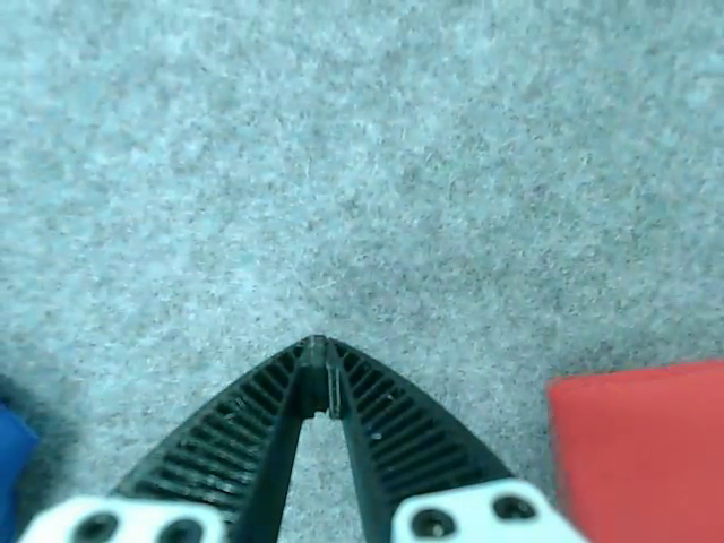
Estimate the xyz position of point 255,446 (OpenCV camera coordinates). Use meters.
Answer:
(-0.017, 0.031, 0.091)

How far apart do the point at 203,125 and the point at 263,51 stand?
0.023 metres

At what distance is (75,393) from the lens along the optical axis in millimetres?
140

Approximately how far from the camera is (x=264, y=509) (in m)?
0.086

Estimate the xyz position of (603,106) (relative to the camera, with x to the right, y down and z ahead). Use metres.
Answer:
(0.064, -0.040, 0.131)

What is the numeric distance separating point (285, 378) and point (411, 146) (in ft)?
0.214

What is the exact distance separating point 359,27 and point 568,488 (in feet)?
0.439

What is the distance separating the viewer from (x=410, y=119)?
0.426ft

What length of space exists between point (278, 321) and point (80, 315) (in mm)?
52

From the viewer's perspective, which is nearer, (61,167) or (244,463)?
(244,463)

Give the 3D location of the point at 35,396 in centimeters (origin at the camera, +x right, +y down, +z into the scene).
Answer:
(-8.5, 3.5, 14.0)

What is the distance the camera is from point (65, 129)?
129 mm

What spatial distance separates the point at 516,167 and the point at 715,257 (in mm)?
60

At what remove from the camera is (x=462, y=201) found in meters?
0.133

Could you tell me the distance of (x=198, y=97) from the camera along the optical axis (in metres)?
0.128

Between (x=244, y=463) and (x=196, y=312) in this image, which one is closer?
(x=244, y=463)

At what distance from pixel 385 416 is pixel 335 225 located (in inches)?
2.13

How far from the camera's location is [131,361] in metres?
0.139

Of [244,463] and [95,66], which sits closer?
[244,463]

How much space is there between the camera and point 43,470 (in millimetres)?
143

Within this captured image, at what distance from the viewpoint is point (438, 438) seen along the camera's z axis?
0.091m
